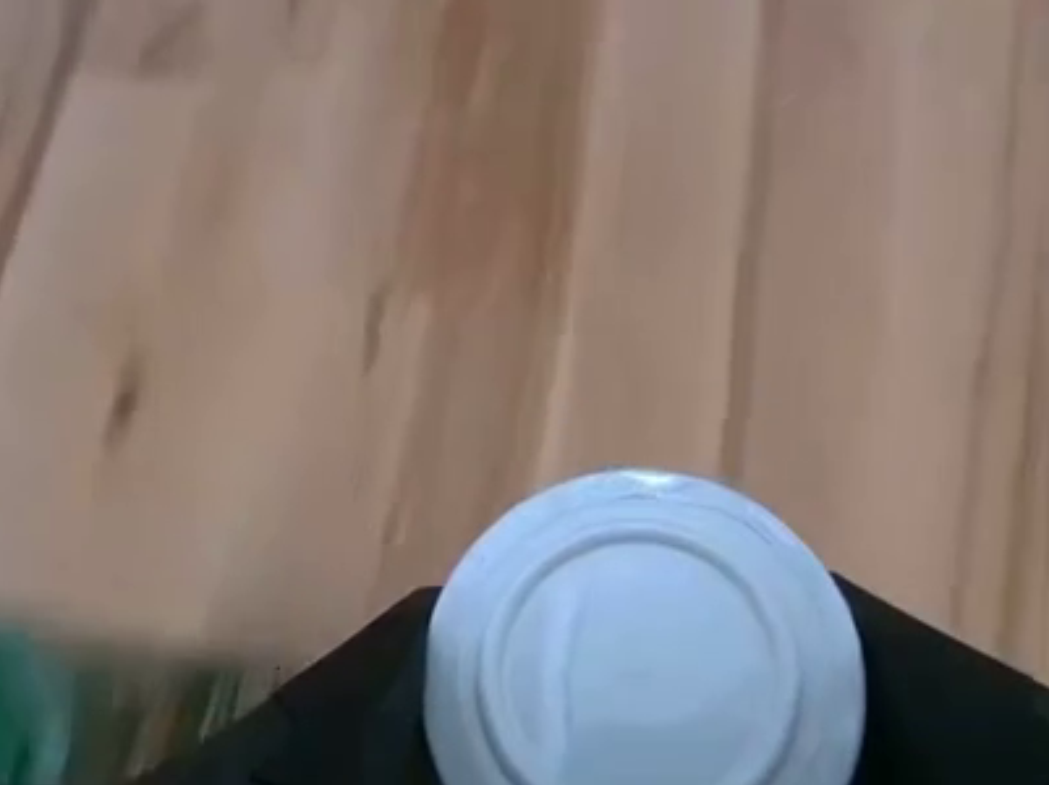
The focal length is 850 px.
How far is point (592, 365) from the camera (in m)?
0.24
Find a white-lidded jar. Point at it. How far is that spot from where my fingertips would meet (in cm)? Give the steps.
Where the fingertips would meet: at (616, 627), depth ≈ 11.0 cm
White-lidded jar: at (644, 686), depth ≈ 8.3 cm
Forward = object depth − fingertip depth = 8.3 − 11.0 = -2.7 cm
Right of the fingertips ≈ 0.0 cm
Down from the fingertips ≈ 0.1 cm
Distance = √(forward² + right² + down²) = √((-2.7)² + 0.0² + 0.1²) = 2.7 cm
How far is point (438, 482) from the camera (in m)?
0.24
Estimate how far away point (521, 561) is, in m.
0.09
